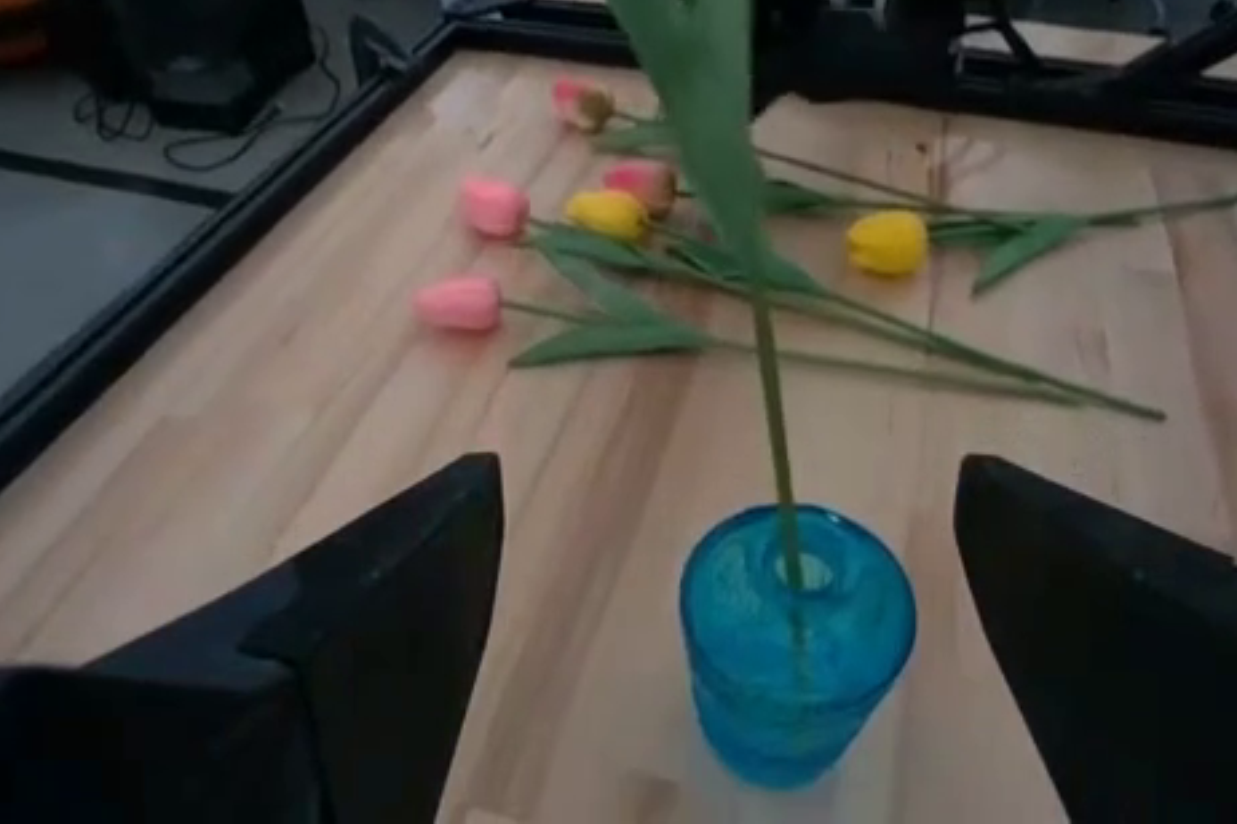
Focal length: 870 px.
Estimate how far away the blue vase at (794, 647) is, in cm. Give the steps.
Real span: about 6.7 cm
Edges: (686, 647), (911, 647)
Span in the image = 911 - 686 = 225 px
Distance = focal length * real span / span in the image = 870 * 6.7 / 225 = 25.9 cm
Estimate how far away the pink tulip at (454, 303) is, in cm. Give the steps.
Real span: about 4.3 cm
Edges: (416, 303), (499, 303)
Span in the image = 499 - 416 = 83 px
Distance = focal length * real span / span in the image = 870 * 4.3 / 83 = 45.1 cm
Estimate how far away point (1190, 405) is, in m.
0.426
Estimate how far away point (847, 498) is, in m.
0.383
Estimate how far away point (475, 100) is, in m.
0.648
